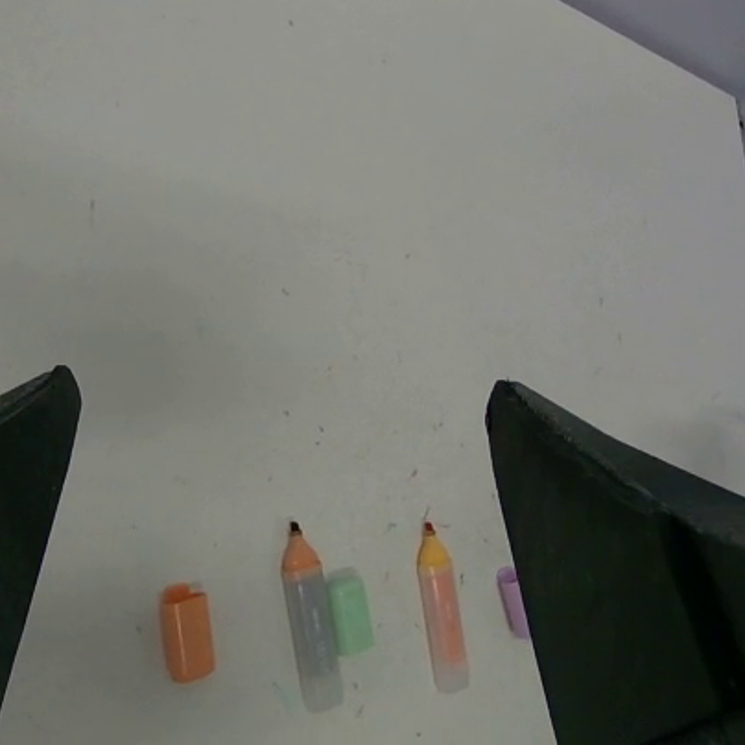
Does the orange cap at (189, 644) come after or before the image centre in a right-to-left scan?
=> after
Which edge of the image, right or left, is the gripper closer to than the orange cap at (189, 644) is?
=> right
